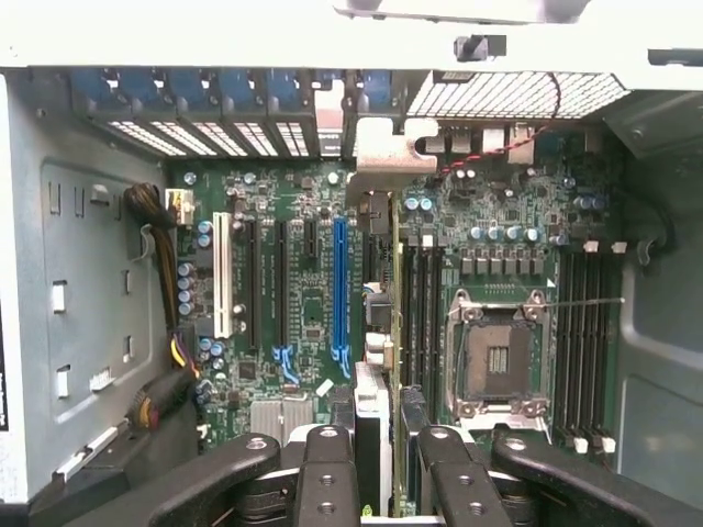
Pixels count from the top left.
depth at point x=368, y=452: 12.7 centimeters
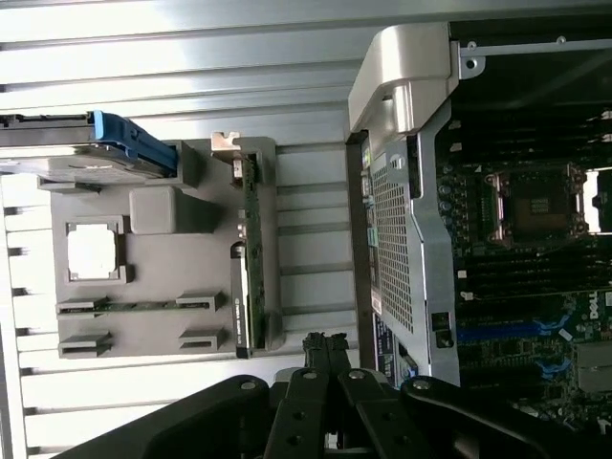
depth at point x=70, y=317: 33.8 centimeters
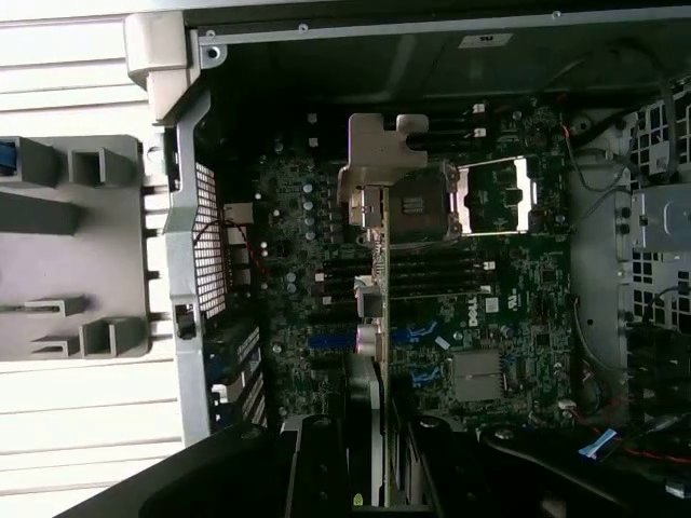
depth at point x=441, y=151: 37.7 centimeters
